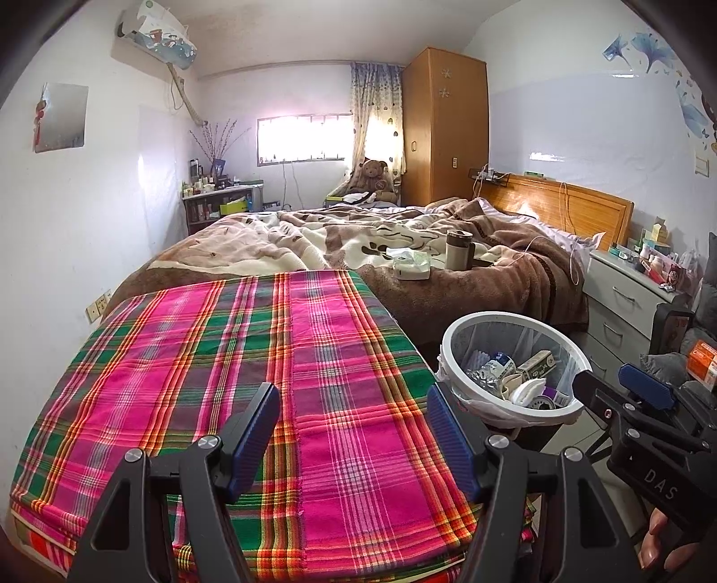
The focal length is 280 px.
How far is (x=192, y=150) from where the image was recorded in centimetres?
196.2

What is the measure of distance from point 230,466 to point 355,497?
0.499 ft

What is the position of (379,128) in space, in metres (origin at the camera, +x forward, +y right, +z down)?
(2.234, 0.228, -1.825)

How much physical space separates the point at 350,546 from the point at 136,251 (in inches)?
77.53

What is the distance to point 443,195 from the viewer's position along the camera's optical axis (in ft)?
6.454

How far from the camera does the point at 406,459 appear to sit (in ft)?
0.688

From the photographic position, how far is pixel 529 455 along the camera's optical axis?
0.219 feet

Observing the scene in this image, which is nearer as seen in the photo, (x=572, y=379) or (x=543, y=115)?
(x=572, y=379)

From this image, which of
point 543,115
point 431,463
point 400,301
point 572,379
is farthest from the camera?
point 543,115

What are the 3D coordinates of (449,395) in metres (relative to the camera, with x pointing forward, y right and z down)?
(0.101, 0.037, 0.031)

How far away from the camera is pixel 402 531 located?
0.151 metres

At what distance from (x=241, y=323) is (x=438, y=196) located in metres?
2.012

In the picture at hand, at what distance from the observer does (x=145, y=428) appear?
8.47 inches

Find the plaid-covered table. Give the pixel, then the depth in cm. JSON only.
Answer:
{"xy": [224, 359], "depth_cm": 32.7}

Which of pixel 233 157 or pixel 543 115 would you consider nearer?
pixel 543 115

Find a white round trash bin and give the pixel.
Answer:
[453, 341]

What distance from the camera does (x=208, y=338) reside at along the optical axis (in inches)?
14.41

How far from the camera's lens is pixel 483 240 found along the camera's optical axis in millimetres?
1203

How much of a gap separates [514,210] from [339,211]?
1.170m
